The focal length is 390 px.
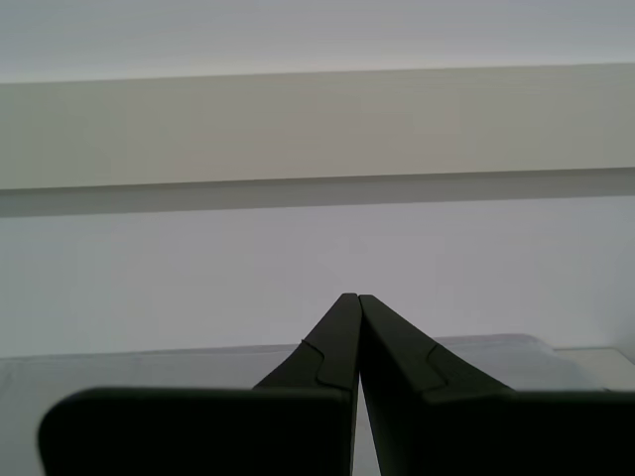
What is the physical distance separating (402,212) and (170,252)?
30.7cm

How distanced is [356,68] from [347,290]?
277mm

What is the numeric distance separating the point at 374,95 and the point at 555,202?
0.272 meters

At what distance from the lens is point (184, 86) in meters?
0.399

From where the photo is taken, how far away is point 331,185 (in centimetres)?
47.5

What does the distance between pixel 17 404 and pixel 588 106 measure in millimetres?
783

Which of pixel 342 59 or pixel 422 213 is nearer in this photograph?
pixel 342 59

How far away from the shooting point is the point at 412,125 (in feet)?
1.359

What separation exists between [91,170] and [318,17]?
30.1 cm

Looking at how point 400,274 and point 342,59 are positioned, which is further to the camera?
point 400,274

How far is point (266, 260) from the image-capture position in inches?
20.12

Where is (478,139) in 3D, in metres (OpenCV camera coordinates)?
(0.168, -0.110, 0.420)

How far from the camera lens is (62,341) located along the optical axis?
1.823 feet

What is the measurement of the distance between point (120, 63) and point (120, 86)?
36 millimetres

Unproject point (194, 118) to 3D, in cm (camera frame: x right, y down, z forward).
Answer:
(-13.9, -13.0, 41.1)

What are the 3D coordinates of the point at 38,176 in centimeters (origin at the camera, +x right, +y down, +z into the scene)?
(-32.6, -7.3, 43.4)

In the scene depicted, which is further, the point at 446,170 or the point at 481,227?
the point at 481,227

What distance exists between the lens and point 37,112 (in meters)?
0.409

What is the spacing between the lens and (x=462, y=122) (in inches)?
16.27

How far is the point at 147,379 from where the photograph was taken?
0.514 m

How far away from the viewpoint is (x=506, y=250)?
0.505 metres
